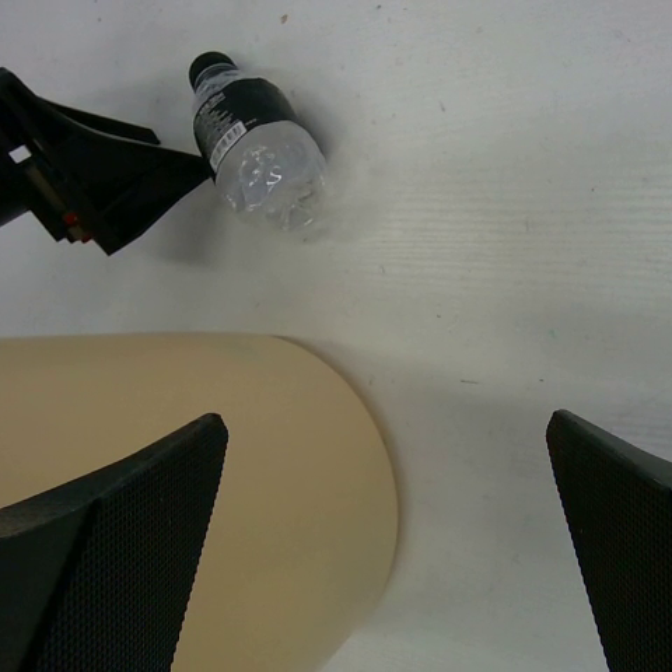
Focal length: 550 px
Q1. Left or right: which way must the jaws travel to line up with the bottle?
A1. Left

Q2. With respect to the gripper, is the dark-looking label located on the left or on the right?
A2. Left

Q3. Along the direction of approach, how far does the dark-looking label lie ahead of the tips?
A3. 20.2 cm

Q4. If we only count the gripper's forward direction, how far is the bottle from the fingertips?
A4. 17.6 cm

